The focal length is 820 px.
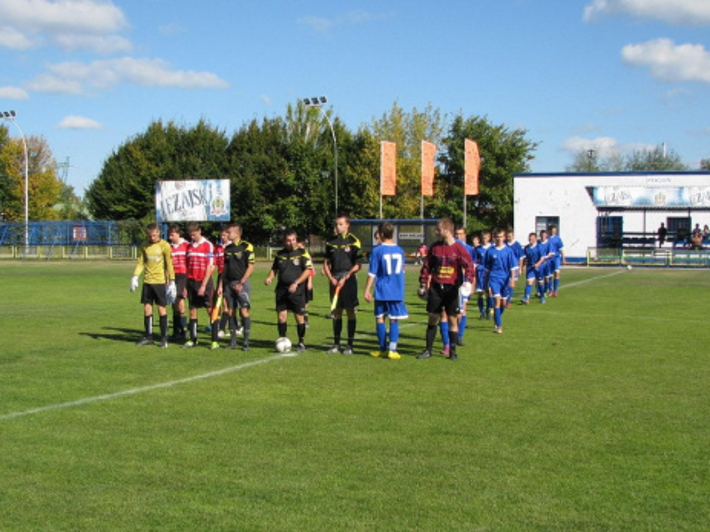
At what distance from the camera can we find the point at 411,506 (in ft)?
17.2

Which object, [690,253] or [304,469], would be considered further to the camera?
[690,253]

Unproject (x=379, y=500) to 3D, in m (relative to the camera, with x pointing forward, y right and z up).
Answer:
(5.35, 0.16, -1.53)

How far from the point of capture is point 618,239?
47525 mm

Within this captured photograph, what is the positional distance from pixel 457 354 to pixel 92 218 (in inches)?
2402

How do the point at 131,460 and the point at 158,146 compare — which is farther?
the point at 158,146

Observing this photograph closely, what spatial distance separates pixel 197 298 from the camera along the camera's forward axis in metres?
13.3

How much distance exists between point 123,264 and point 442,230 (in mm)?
40672

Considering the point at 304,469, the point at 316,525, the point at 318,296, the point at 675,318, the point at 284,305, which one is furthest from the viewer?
the point at 318,296

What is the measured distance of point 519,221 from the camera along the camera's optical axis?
52.8m

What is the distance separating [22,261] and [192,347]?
4732 cm

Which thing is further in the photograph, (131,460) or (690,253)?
(690,253)

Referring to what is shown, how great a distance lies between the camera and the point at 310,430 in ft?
23.7

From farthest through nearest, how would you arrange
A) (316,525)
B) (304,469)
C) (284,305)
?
(284,305) > (304,469) > (316,525)

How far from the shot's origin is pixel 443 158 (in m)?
69.1

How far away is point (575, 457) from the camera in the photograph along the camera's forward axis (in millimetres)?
6413

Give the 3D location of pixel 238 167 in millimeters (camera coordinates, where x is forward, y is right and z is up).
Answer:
(62979, -8995, 7572)

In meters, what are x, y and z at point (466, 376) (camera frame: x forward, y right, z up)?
(10.21, 1.39, -1.37)

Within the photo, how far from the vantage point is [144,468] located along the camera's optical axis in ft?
19.7

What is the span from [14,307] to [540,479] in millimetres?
16570

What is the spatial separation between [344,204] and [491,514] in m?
57.0

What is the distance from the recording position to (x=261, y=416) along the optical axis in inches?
307

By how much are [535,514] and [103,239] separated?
5703 cm
